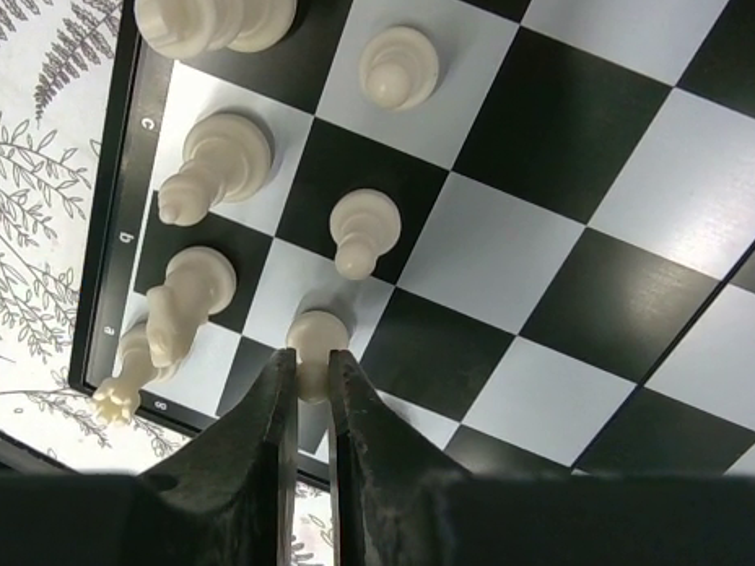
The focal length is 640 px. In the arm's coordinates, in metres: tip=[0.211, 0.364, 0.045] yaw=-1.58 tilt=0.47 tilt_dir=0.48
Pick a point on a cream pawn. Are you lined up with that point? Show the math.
Cream pawn: pixel (316, 332)
Where the gripper would land: (312, 363)
Error right in the picture ≈ -0.001 m
Error up in the picture ≈ 0.005 m
Picture right, in the arm's axes = (cos(yaw), sin(yaw)) = (cos(-1.58), sin(-1.58)) = (-0.009, -1.000)
Picture up, in the arm's axes = (-sin(yaw), cos(yaw)) = (1.000, -0.009)
Move = error right * picture right + error up * picture up = -0.001 * (-0.009, -1.000) + 0.005 * (1.000, -0.009) = (0.005, 0.001) m
Goal = tip + move = (0.211, 0.364) + (0.005, 0.001) = (0.216, 0.365) m
Length of the move = sqrt(0.005^2 + 0.001^2) = 0.005 m
Lined up (within 0.02 m)? 0.005 < 0.02, so yes
